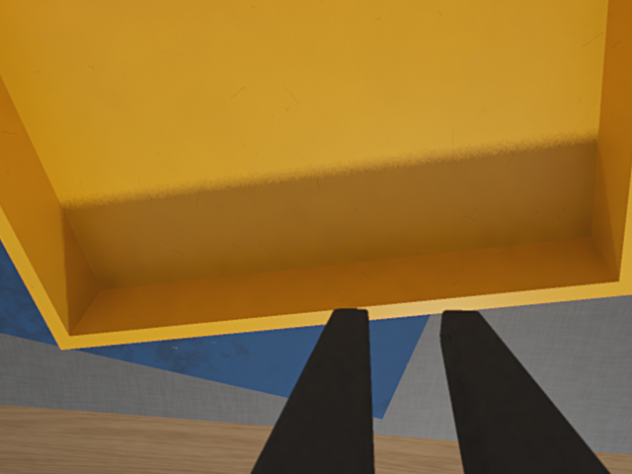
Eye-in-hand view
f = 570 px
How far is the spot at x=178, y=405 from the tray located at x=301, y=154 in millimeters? Close to 163 millimeters.
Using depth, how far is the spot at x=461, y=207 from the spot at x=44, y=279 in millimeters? ~164 millimeters
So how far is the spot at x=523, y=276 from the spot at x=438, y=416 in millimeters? I'd say 114 millimeters.
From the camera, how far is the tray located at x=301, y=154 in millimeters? 218 millimeters or so.
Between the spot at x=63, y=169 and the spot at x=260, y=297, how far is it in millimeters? ~93 millimeters
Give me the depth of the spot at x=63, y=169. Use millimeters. Its depth is about 230 millimeters.
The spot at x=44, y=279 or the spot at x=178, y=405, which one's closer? That's the spot at x=44, y=279.
